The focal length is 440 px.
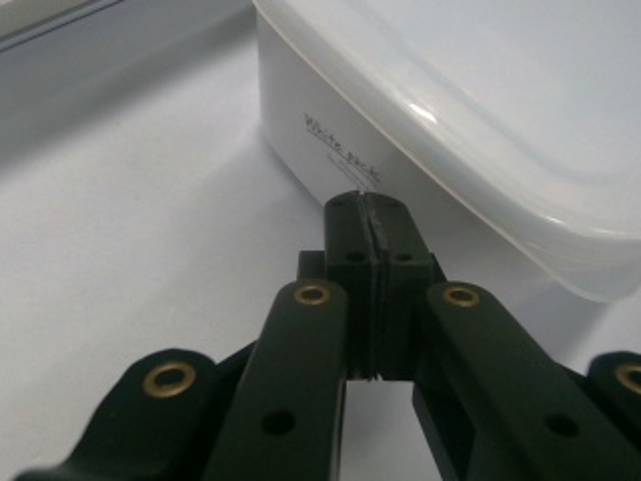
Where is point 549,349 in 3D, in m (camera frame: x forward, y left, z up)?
(0.129, -0.070, -0.033)

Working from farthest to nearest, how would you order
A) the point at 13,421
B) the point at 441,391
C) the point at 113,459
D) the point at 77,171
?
the point at 77,171 → the point at 13,421 → the point at 441,391 → the point at 113,459

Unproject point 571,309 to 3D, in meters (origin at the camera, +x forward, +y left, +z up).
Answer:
(0.136, -0.081, -0.022)

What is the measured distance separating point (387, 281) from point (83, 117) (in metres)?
0.122

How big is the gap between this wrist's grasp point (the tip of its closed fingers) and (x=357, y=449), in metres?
0.052

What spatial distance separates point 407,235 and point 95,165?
0.104 metres

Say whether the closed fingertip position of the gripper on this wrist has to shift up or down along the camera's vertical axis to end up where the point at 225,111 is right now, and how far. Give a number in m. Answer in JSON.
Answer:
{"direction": "up", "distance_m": 0.048}

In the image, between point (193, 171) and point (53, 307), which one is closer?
point (53, 307)

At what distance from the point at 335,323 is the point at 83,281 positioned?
88mm

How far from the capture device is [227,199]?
0.139 meters

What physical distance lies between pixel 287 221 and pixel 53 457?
0.085 meters

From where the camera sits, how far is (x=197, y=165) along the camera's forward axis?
0.143m

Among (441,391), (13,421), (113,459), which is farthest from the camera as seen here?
(13,421)

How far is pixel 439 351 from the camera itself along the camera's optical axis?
0.066 metres

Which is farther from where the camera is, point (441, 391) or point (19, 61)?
point (19, 61)

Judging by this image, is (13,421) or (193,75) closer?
(13,421)

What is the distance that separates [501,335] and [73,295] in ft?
0.360

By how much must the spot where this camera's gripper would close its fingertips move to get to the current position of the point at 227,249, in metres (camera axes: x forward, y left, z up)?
(0.020, 0.041, -0.001)

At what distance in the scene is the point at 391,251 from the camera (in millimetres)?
84

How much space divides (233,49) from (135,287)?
0.324ft

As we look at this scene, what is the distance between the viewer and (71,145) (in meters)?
0.140

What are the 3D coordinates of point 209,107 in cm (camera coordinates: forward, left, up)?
(15.3, 3.9, 4.7)

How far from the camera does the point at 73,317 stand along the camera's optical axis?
0.385ft

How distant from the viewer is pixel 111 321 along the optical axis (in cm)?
11.8

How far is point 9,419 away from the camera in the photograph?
0.105 m

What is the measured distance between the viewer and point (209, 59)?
163 mm

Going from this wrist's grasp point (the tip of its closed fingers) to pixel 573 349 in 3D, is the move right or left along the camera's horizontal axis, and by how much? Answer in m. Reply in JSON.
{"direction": "right", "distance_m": 0.065}
